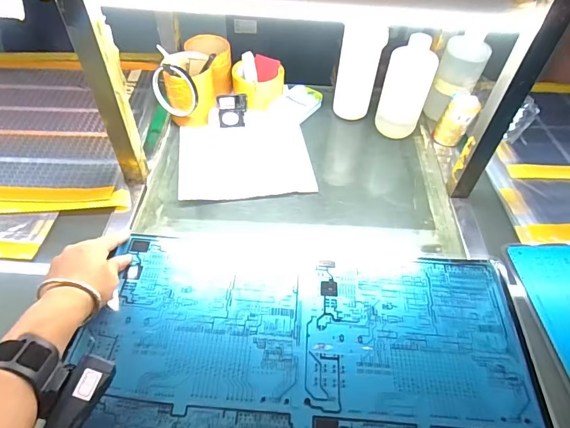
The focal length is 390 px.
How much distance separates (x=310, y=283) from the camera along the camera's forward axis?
50.7cm

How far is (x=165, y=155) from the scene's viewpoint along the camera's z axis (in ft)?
2.168

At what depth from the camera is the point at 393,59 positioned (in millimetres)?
625

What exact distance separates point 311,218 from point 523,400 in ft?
1.093

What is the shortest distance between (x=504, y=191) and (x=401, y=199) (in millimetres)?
170

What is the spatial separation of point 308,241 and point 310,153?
183 mm

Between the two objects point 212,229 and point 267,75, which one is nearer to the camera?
point 212,229

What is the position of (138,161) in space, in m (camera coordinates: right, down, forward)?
(-0.213, -0.076, 0.571)

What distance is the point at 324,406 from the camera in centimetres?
41.5

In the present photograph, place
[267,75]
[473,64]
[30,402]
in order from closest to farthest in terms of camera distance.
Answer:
[30,402] → [473,64] → [267,75]

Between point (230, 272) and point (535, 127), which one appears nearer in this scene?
point (230, 272)

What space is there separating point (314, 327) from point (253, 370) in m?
0.087

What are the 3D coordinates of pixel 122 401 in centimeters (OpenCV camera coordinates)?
(-16.7, 19.2, 40.3)

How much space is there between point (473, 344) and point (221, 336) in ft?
0.970

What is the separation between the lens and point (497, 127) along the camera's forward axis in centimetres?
51.5

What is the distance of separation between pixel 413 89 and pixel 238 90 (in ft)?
1.006

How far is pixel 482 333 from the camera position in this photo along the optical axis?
18.56 inches

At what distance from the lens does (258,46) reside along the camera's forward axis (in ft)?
5.399

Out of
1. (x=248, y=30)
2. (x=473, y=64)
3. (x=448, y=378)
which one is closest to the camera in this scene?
(x=448, y=378)

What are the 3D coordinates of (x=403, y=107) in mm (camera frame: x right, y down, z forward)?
(201, -180, 665)

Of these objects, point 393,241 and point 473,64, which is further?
point 473,64

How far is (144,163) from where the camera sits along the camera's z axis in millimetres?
595

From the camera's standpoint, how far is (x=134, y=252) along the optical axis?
0.524m
